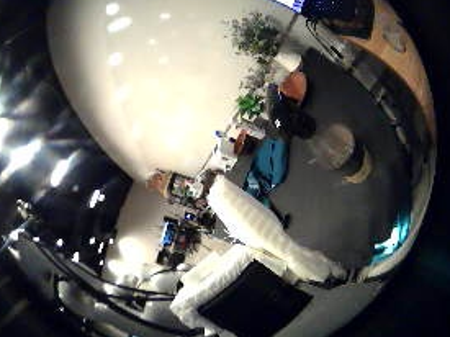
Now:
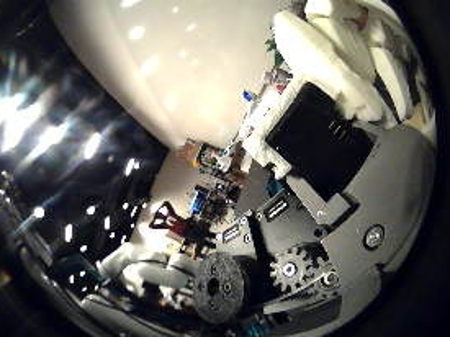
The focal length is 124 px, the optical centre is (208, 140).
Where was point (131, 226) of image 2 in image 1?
[100, 263]
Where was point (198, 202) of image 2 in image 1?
[169, 233]
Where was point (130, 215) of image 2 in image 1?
[97, 251]
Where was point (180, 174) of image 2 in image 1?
[147, 206]
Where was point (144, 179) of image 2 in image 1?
[109, 213]
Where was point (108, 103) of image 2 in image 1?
[77, 129]
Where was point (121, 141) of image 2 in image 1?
[86, 171]
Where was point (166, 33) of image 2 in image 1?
[153, 76]
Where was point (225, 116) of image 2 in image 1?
[195, 148]
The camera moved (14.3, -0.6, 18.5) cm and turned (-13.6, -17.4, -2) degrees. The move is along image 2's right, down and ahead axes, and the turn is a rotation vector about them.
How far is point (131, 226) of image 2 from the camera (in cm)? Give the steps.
Match in image 1: (100, 263)
Lens distortion: too large to triangulate
Estimated depth ≈ 419.2 cm
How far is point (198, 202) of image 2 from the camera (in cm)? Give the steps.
Match in image 1: (169, 233)
Lens distortion: too large to triangulate
Estimated depth ≈ 392.9 cm
